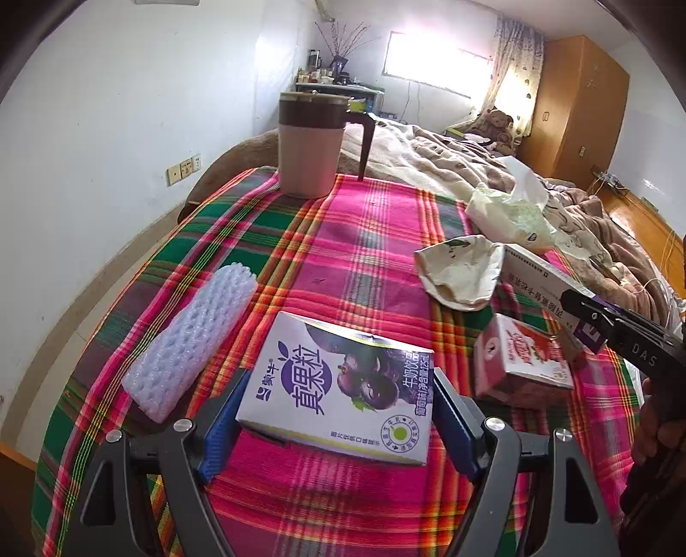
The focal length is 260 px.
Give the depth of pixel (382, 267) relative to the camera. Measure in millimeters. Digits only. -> 230
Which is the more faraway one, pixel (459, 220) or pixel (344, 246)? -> pixel (459, 220)
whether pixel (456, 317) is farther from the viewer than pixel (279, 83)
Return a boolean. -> False
